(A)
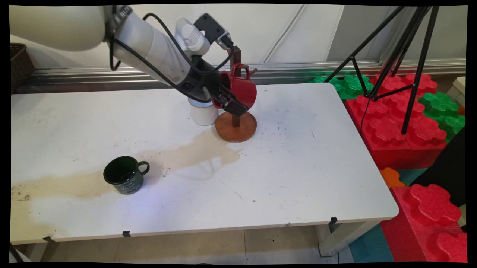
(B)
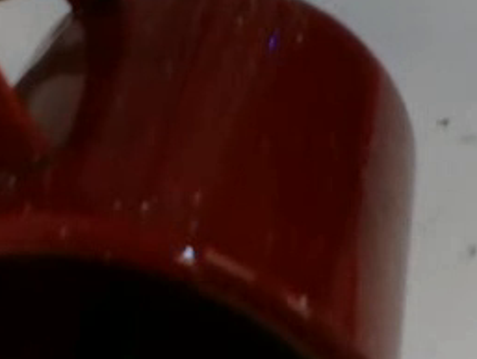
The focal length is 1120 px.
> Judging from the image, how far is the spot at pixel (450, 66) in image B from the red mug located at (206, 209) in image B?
334 millimetres
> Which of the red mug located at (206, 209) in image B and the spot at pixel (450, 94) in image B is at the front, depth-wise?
the red mug located at (206, 209) in image B
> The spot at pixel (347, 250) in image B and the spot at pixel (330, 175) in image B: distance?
15 millimetres
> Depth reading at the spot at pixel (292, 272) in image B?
156 millimetres
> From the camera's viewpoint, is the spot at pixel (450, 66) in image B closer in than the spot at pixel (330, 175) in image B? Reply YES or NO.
NO
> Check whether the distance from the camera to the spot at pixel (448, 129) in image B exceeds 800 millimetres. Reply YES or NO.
NO
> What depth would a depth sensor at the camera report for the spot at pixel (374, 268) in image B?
176 millimetres
